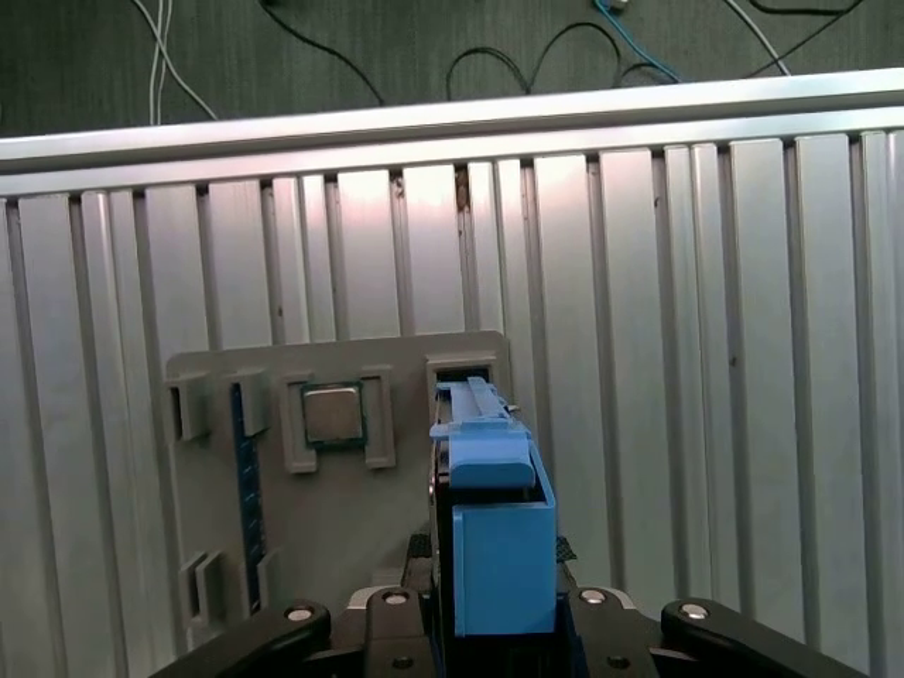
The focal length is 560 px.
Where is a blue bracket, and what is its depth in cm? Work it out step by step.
Position in the image: (503, 543)
Edges: (452, 512), (554, 499)
Span in the image = √((554 − 452)² + (512 − 499)²) = 103 px
Physical span ≈ 2.1 cm
Depth = focal length × physical span ÷ span in the image = 560 × 2.1 ÷ 103 = 11.4 cm
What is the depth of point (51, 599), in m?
0.355
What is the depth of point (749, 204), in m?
0.340
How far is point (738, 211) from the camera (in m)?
0.340
